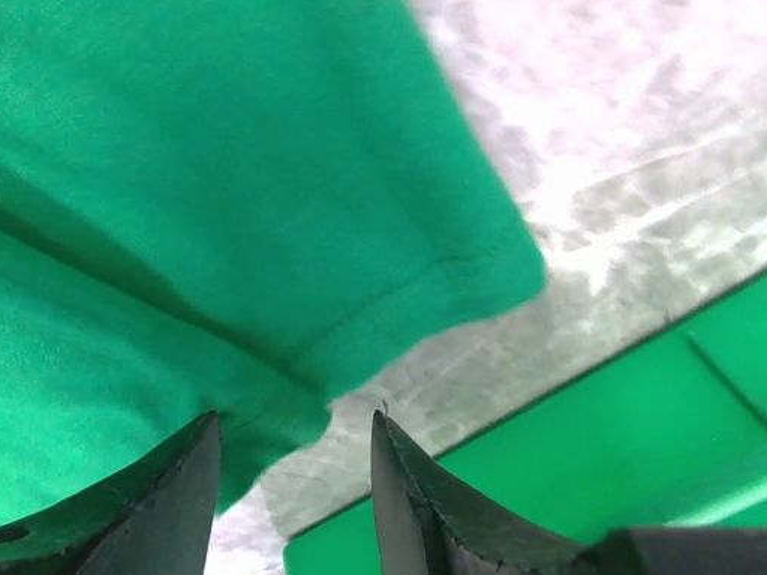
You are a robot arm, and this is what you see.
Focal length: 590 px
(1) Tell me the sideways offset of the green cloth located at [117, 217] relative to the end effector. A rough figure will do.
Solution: About 3 centimetres left, I think.
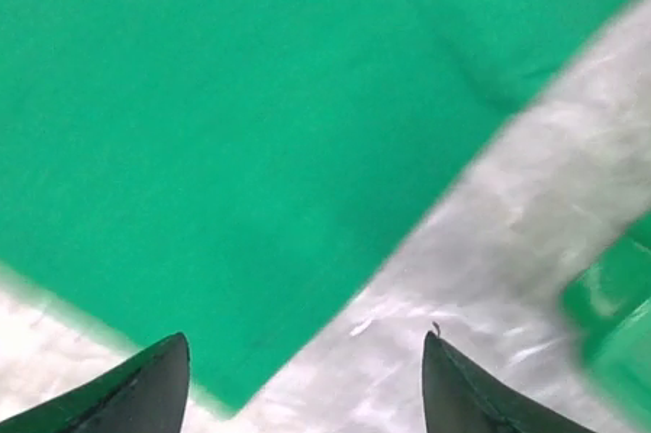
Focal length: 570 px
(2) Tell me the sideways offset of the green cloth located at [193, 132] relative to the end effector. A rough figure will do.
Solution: About 5 centimetres left, I think.
